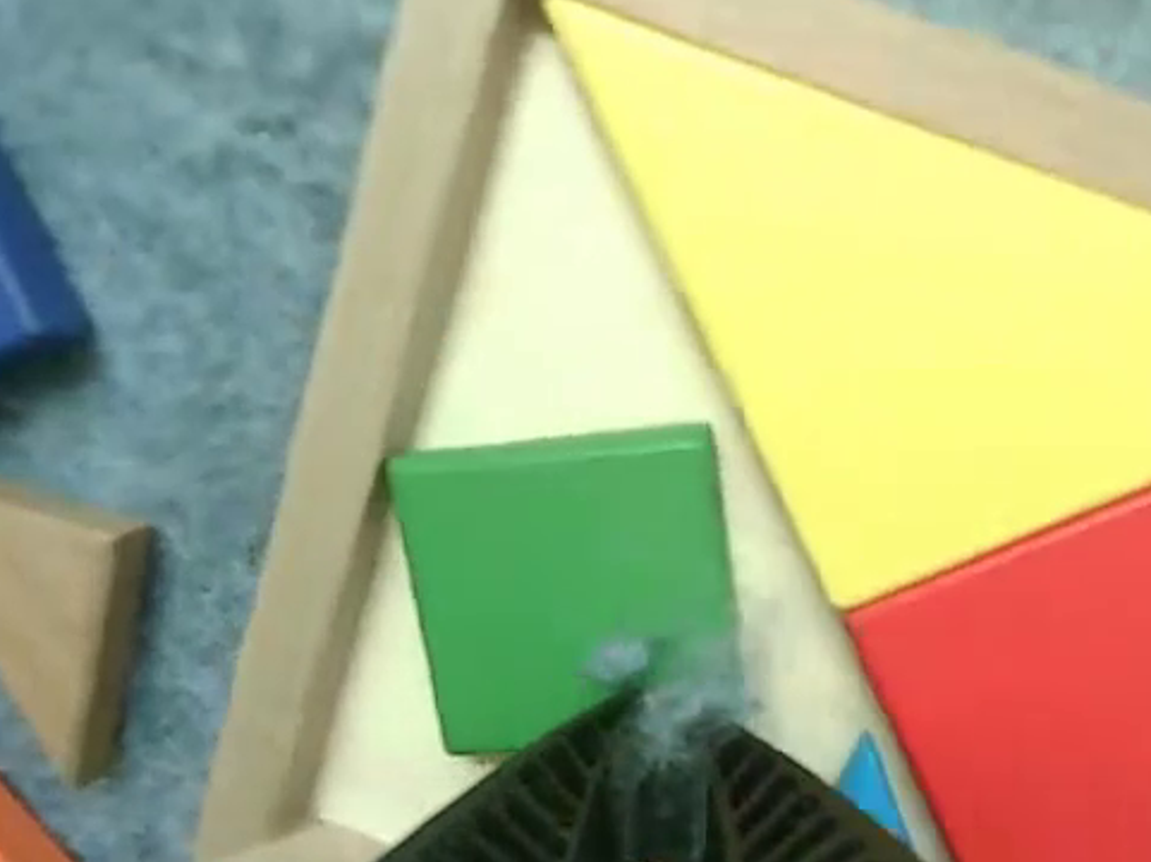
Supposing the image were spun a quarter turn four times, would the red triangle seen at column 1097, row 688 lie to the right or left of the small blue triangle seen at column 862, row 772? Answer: right
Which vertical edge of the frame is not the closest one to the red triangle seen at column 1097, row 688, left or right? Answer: left
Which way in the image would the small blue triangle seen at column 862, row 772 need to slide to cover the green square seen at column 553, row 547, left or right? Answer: left
